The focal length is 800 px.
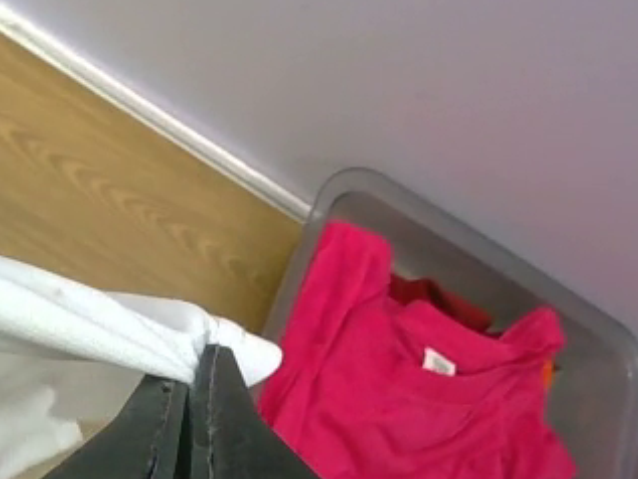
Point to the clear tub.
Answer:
(604, 397)

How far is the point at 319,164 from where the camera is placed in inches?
23.05

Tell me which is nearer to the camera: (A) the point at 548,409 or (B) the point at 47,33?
(B) the point at 47,33

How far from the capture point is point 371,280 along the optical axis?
0.552 metres

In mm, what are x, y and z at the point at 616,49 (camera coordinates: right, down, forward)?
(150, -96, 425)

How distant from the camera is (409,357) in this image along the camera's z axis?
0.555m

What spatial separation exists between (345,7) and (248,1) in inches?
2.36

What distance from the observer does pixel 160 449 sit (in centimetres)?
9.3

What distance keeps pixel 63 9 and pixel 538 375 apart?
43.6 centimetres

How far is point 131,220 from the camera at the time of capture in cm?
55.2

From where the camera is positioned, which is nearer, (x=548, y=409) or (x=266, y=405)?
(x=266, y=405)

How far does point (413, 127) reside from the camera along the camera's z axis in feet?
1.710

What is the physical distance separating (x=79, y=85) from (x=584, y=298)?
40.8 cm

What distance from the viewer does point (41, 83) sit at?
547 millimetres

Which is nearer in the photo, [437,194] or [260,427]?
[260,427]

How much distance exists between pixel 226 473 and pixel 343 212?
47.1 cm

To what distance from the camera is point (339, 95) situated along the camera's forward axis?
518 mm

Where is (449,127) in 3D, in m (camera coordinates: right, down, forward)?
(0.080, -0.069, 0.511)
